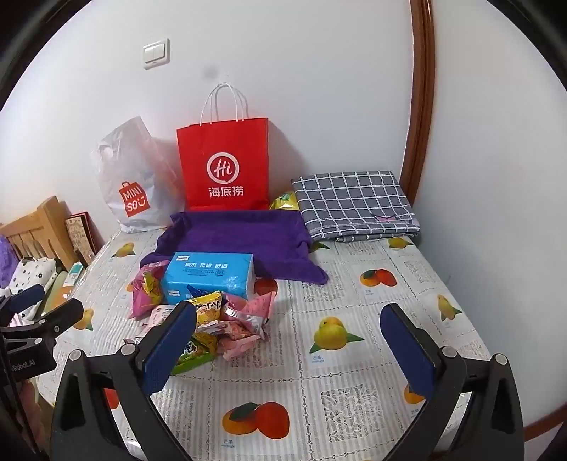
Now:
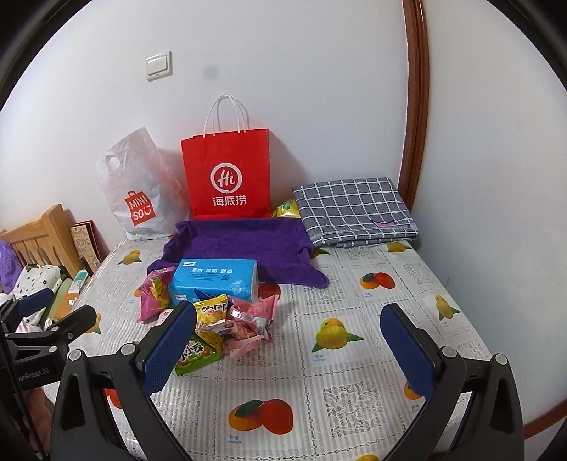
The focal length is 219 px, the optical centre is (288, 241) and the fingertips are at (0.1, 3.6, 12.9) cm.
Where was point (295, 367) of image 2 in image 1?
[292, 369]
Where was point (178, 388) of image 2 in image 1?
[170, 388]
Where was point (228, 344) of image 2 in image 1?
[222, 343]
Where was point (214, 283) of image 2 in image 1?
[208, 279]
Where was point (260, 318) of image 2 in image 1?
[255, 317]
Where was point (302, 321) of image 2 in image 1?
[300, 320]
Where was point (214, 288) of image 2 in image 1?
[207, 284]
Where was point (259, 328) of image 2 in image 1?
[255, 328]
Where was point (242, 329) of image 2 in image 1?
[237, 328]
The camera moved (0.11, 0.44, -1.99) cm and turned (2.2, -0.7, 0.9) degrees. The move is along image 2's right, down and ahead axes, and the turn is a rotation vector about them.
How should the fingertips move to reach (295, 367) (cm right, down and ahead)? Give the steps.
Same point in image 1: (292, 369)
Lens distortion: significant, but it mostly cancels in the depth
Corrected for the turn = (292, 369) rotated by (-2.2, 0.7, -0.9) degrees = (297, 380)
Disparity in y = 380 − 367 = 13 px
Pixels from centre = 380 − 241 = 139 px
Depth = (focal length × move down − pixels from centre × move ahead) ÷ disparity = (219 × 0.44 − 139 × (-1.99)) ÷ 13 = (96.36 − (-276.61)) ÷ 13 = 372.97 ÷ 13 = 28.7 cm
Right of the camera ≈ 1.1 cm
Down from the camera ≈ 18.8 cm
Offset = (right, down, depth) − fingertips = (1.1, 18.8, 28.7) − (0.1, 3.6, 12.9) = (1.0, 15.2, 15.8) cm
Would closing now pinch that exact spot? no
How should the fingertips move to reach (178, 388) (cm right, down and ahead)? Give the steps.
Same point in image 1: (170, 388)
Lens distortion: too large to triangulate
Depth by eye ≈ 23.6 cm
Right of the camera ≈ -16.0 cm
Down from the camera ≈ 21.4 cm
Offset = (right, down, depth) − fingertips = (-16.0, 21.4, 23.6) − (0.1, 3.6, 12.9) = (-16.1, 17.8, 10.7) cm
Would closing now pinch that exact spot? no
